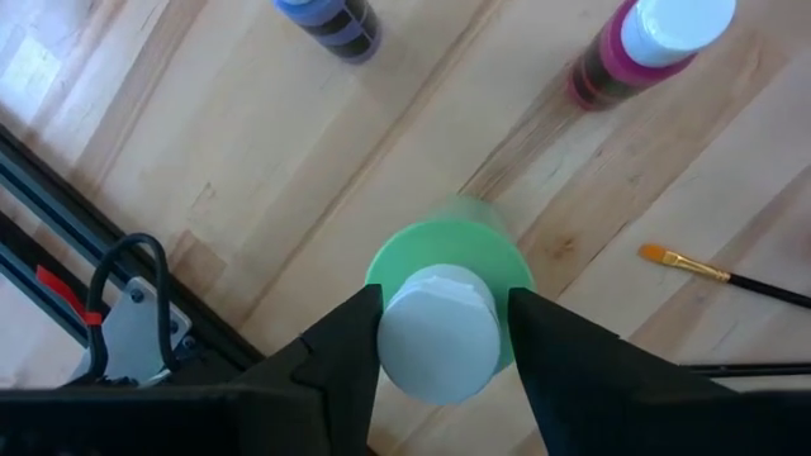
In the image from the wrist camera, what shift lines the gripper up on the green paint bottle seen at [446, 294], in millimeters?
Left: 2 mm, then up: 13 mm

